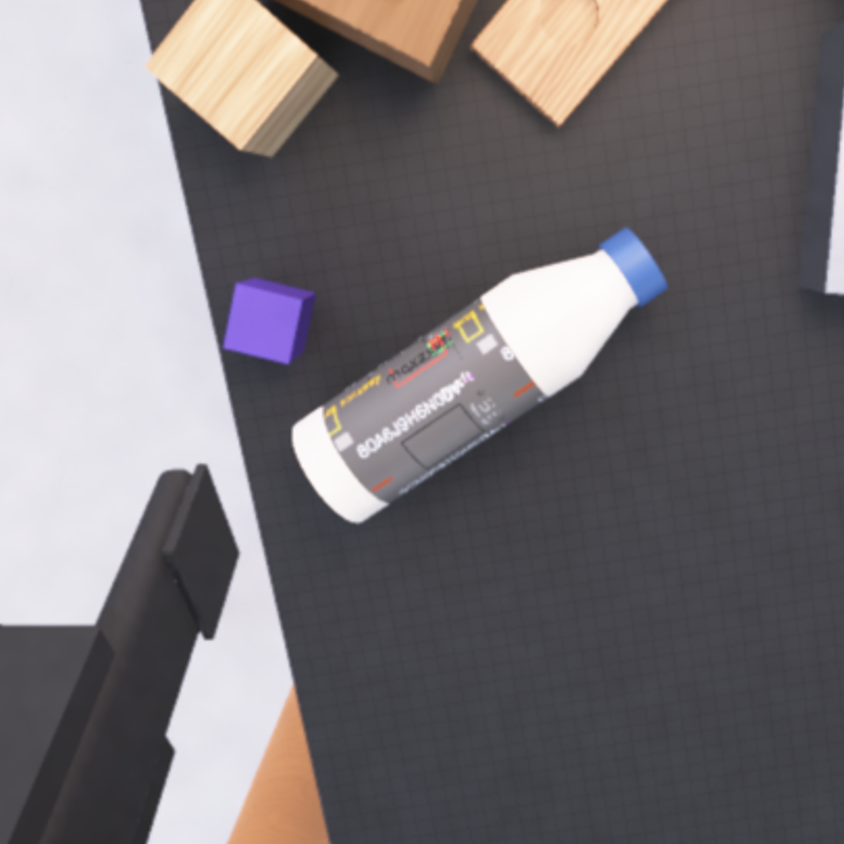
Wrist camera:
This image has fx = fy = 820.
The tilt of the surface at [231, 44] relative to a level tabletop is 0 degrees.
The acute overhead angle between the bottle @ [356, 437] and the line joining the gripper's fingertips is 34 degrees.
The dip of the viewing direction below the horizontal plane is 74 degrees.
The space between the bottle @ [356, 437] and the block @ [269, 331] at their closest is 2 cm.
